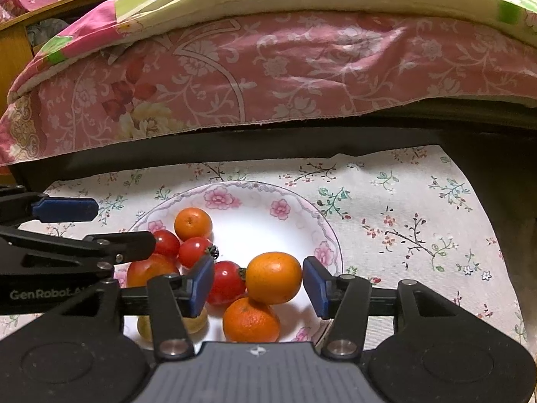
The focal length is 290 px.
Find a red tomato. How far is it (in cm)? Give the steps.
Position in the image: (225, 281)
Edge pixels: (224, 306), (233, 262)
Span in pixels = sqrt((233 - 224)**2 + (306 - 262)**2) = 45 px
Physical span ~ 3.1 cm
Distance = focal length * physical span / span in pixels = 290 * 3.1 / 45 = 20.0 cm
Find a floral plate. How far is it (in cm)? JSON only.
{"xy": [326, 233], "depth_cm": 19.5}
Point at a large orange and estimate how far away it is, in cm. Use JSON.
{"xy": [274, 277], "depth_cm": 13.7}
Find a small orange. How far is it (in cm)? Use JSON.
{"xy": [193, 223], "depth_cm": 22.6}
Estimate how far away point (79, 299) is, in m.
0.070
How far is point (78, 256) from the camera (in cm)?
11.2
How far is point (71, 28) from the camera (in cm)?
28.6
